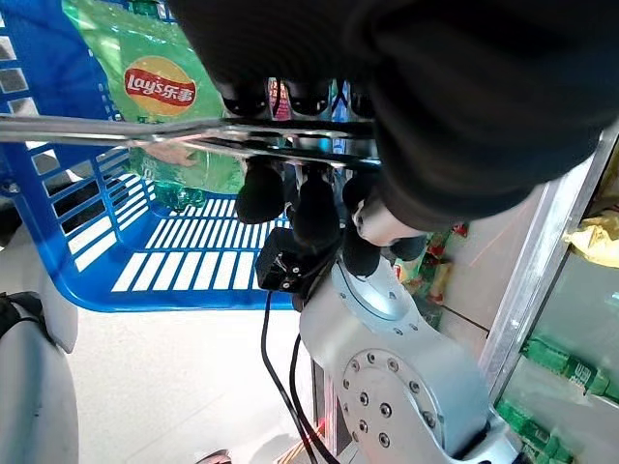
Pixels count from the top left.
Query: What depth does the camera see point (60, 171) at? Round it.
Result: 24 cm.
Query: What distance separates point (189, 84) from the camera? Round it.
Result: 21 cm.
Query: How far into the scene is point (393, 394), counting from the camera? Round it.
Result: 13 cm.
